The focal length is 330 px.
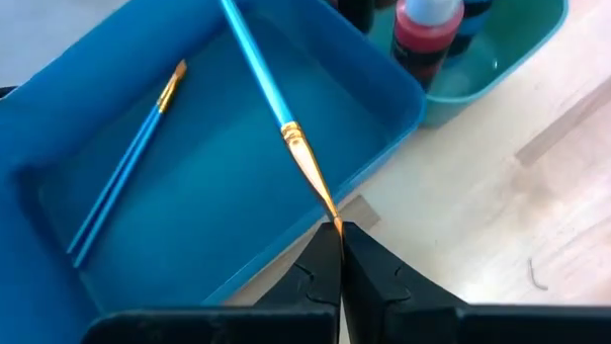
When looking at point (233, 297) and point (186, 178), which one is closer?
point (233, 297)

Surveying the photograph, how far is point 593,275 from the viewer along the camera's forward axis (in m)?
0.197

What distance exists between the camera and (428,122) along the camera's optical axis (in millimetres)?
218

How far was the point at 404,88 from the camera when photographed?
0.599 feet

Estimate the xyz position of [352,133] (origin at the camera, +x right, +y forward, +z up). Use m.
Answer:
(0.034, 0.240, 0.028)

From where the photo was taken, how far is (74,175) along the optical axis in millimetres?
259

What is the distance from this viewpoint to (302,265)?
7.3 centimetres

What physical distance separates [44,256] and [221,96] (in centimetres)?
16.8

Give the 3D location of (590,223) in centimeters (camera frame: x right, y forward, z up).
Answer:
(18.2, 20.5, -3.3)

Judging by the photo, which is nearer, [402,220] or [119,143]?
[402,220]

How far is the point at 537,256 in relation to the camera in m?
0.204

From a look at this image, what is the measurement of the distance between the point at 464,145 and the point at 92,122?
0.931 feet

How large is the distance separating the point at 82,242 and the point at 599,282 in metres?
0.353

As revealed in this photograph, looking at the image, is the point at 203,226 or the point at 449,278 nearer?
the point at 449,278

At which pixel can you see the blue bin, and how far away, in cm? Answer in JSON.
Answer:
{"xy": [42, 175], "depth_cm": 25.8}

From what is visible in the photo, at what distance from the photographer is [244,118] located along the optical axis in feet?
0.838

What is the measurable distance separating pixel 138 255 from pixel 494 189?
25.6cm

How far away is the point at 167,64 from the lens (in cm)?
26.5
